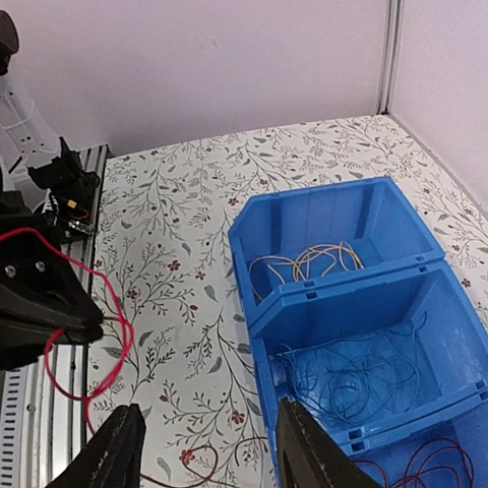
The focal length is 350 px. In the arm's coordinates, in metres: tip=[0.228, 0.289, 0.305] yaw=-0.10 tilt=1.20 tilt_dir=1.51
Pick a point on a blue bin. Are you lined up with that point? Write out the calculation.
Blue bin: pixel (367, 214)
Where the gripper would land if lowered straight down: (238, 479)
Offset right in the picture: about 0.214 m
Offset up in the picture: about 0.316 m
Picture right, in the arm's axes = (cos(yaw), sin(yaw)) = (cos(-0.10), sin(-0.10)) = (0.995, -0.100)
Picture up, in the arm's axes = (-sin(yaw), cos(yaw)) = (0.100, 0.995)
Move = offset right * picture right + offset up * picture up = 0.214 * (0.995, -0.100) + 0.316 * (0.100, 0.995) = (0.245, 0.293) m
Target = tip + move = (0.228, 0.289) + (0.245, 0.293) = (0.473, 0.582) m
Length of the move = sqrt(0.245^2 + 0.293^2) = 0.382 m
Lined up (within 0.02 m)? 0.382 >= 0.02, so no
